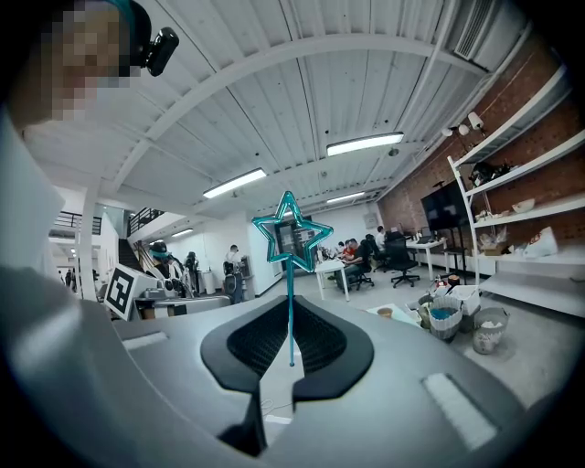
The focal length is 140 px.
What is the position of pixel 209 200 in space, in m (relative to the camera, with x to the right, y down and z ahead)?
(-2.061, -0.729, 3.091)

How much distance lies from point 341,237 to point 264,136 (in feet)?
13.440

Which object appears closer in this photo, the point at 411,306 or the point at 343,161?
the point at 411,306

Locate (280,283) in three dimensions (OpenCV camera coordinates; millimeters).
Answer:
(-488, 2077, 5097)

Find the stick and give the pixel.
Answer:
[291,307]

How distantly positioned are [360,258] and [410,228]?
6.634 feet

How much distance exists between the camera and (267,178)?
2.720 meters

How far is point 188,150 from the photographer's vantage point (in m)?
1.535

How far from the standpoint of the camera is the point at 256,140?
1743 mm

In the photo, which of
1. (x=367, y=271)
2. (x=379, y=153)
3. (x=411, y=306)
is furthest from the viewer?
(x=367, y=271)

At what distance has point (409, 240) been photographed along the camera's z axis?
3101mm

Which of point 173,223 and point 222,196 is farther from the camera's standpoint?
point 173,223

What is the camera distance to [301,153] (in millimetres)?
2222

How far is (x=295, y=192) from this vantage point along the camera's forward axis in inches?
154.47

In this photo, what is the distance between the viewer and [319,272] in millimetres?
2598

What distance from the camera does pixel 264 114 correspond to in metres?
1.352

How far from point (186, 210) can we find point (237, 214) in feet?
5.111

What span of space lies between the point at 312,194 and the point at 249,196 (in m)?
1.915
